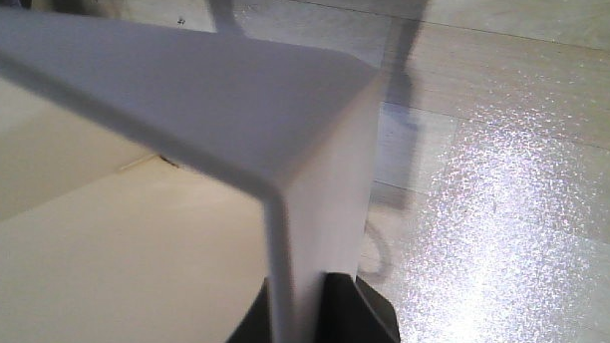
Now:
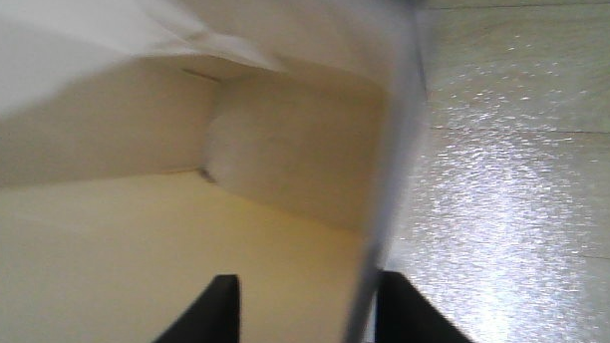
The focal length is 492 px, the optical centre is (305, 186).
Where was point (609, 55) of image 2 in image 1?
out of view
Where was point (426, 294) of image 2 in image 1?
[430, 158]
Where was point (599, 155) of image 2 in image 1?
[583, 65]
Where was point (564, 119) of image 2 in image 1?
[563, 34]
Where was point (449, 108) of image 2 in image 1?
[477, 14]
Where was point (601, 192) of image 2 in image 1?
[578, 94]
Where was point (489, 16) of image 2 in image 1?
out of view
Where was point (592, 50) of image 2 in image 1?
out of view
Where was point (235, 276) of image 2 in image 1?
on the gripper
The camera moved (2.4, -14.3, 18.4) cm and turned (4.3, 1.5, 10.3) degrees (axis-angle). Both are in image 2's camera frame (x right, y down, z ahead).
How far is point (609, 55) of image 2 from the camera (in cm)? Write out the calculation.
In image 1: out of view, so can't triangulate
Depth by eye: about 50.6 cm
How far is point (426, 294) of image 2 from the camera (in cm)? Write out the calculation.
In image 1: (430, 158)
Lens distortion: small
Corrected for the turn = (430, 158) rotated by (-4.3, -1.5, -10.3) degrees = (412, 174)
Shift in y = 174 - 294 = -120 px
Pixels from centre = 174 - 186 = -12 px
Depth = (focal length * move down - pixels from centre * move ahead) / shift = (492 * (-14.3) - (-12) * 18.4) / (-120) = (-7035.6 - (-220.8)) / (-120) = -6814.8 / (-120) = 56.8 cm
